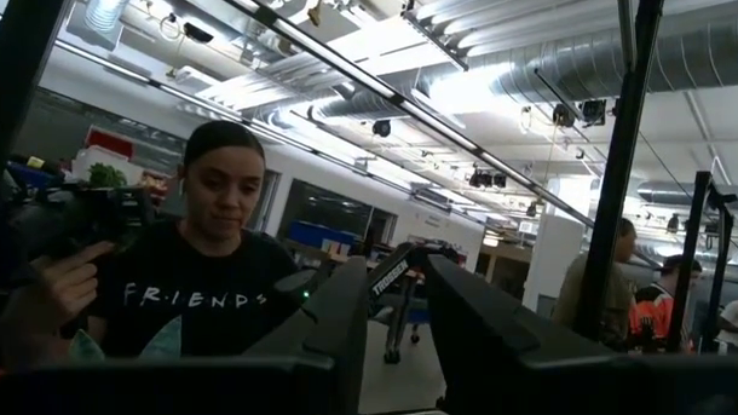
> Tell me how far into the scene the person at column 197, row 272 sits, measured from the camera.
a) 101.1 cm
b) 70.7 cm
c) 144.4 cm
b)
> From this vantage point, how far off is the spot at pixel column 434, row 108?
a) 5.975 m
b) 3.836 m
b)
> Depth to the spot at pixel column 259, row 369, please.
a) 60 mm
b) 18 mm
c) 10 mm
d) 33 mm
d)
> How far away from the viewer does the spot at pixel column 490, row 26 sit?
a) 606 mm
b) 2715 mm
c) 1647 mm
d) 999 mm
b)
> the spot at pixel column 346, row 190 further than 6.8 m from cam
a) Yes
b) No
b)
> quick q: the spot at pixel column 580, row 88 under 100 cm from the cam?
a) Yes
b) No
b)
